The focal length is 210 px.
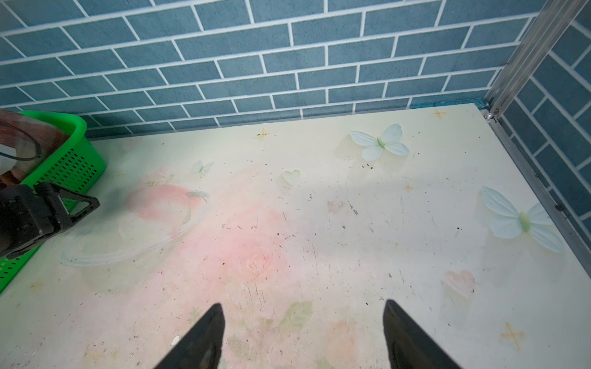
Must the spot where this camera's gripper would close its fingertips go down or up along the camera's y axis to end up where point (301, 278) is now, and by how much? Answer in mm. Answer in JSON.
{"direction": "down", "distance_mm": 68}

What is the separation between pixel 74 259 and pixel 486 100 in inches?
34.35

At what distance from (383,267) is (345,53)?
36.3 centimetres

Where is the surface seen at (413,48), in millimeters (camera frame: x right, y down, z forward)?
(210, -252, 385)

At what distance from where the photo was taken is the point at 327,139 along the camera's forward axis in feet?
1.442

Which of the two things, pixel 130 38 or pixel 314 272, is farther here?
pixel 130 38

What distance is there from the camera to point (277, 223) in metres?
0.354

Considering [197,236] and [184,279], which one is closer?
[184,279]

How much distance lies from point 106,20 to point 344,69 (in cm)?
43.0

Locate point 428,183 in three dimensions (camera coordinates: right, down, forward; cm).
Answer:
(22.1, -1.5, 35.9)

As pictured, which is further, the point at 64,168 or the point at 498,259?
the point at 64,168

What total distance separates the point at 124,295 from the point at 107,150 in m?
0.367

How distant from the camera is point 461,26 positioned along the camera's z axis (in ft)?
1.172

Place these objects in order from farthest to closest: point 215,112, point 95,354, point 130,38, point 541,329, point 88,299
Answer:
point 215,112 → point 130,38 → point 88,299 → point 95,354 → point 541,329

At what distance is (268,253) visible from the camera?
329mm

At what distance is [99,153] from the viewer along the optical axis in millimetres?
456

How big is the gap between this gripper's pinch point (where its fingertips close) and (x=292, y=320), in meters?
0.215

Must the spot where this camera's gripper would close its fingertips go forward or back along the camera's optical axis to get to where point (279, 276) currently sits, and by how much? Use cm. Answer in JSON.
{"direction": "forward", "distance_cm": 21.5}

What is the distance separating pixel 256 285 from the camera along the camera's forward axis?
30.7cm

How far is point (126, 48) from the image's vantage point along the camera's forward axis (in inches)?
15.49

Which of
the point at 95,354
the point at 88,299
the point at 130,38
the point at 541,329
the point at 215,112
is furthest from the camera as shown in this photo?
the point at 215,112

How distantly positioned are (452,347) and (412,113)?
0.395 metres

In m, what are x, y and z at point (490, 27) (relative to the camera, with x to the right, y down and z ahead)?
(0.327, -0.267, 0.358)

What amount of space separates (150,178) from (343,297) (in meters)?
0.443

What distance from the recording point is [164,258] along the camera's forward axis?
34.5 centimetres

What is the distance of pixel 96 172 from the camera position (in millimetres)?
448

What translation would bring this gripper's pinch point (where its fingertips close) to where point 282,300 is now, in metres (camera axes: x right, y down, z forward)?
(-0.025, 0.092, 0.198)
